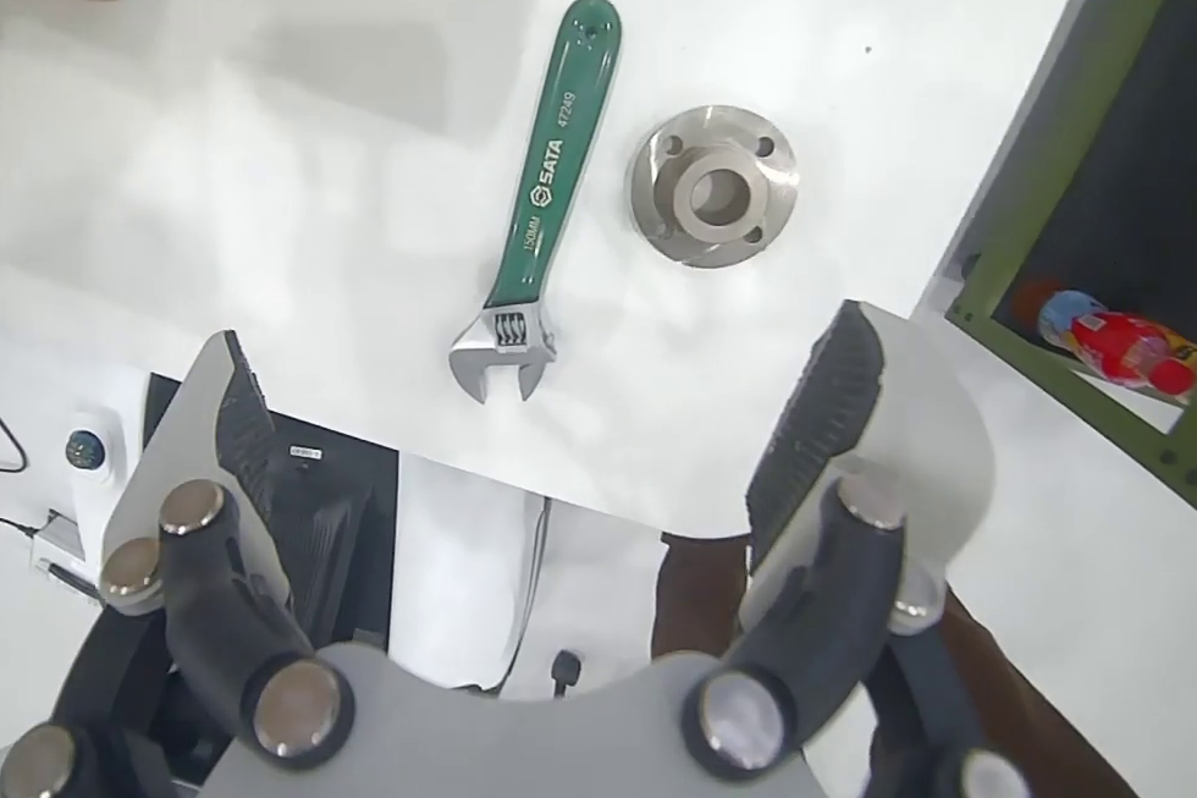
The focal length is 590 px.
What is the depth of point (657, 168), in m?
0.20
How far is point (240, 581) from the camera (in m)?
0.08
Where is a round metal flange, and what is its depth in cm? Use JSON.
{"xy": [715, 185], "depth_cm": 19.0}
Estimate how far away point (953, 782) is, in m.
0.06
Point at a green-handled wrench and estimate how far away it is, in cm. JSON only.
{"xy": [508, 333], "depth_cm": 23.3}
